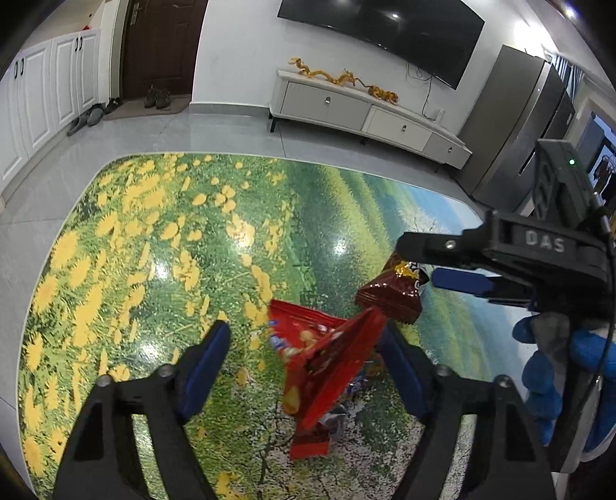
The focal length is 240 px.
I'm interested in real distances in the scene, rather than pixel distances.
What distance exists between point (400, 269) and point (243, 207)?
14.1cm

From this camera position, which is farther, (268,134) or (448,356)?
(268,134)

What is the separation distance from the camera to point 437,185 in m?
1.700

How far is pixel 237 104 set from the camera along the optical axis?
56.66 inches

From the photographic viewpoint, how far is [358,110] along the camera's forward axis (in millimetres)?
1369

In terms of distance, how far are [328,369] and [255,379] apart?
0.052 m

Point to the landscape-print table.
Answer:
[154,249]

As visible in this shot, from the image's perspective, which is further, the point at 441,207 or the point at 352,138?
the point at 352,138

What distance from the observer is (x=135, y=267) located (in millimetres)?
139

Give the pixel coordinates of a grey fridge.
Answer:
(526,134)

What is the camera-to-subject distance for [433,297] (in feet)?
0.642

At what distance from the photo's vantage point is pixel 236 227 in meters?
0.186

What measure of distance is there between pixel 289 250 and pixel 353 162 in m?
1.421

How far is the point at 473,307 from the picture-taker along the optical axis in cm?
20.3

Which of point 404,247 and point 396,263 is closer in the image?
point 404,247

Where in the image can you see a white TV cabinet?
(366, 111)

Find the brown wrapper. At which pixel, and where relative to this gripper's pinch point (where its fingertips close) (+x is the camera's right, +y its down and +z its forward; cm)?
(392,292), offset (6.0, -1.2, 2.1)

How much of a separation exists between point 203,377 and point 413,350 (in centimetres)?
8.3

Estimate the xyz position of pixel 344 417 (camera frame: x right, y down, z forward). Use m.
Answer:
(0.024, 0.094, 0.117)

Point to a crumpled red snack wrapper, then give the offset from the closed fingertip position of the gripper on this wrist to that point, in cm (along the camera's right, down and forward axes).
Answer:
[327,364], offset (1.0, 1.1, -3.7)

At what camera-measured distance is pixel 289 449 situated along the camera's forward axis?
0.098 m

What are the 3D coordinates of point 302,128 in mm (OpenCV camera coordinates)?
(-16, -983, 1588)
